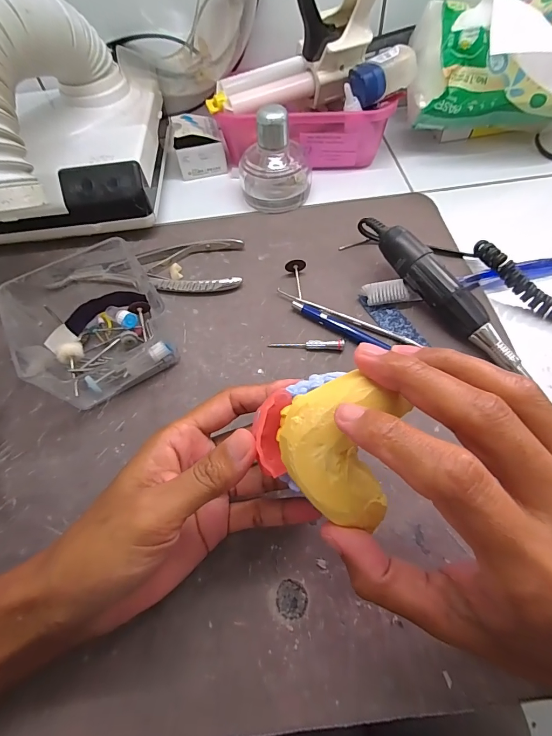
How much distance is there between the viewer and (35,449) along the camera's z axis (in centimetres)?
25.4

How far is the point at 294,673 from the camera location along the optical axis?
183 mm

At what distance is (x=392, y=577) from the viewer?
0.471 ft

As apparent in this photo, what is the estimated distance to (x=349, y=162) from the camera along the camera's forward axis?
40.2 cm

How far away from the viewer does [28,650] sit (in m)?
0.159

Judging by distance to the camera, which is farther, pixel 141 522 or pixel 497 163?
pixel 497 163

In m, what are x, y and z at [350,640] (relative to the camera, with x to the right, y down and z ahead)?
(0.039, 0.144, 0.188)

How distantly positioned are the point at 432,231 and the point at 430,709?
0.347 metres

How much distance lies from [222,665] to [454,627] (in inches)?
4.84

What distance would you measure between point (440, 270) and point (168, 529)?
256mm

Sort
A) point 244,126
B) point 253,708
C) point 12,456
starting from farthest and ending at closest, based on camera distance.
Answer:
point 244,126, point 12,456, point 253,708

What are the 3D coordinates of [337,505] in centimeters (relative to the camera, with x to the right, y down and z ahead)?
(2.6, 5.7, 14.8)

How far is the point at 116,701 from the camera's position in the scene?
0.181 m

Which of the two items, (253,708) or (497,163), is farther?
(497,163)

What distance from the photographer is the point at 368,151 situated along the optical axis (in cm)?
39.8

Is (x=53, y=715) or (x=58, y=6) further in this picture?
(x=58, y=6)

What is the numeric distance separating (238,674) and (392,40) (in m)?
0.584

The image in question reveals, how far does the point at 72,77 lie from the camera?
32.8 centimetres

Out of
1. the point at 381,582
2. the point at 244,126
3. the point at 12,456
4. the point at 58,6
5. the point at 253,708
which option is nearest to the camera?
the point at 381,582

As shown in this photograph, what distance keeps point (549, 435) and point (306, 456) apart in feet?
0.284

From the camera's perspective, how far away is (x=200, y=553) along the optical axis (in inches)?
7.93

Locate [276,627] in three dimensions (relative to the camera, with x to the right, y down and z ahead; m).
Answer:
(0.000, 0.141, 0.193)

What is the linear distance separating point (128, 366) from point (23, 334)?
7.1cm
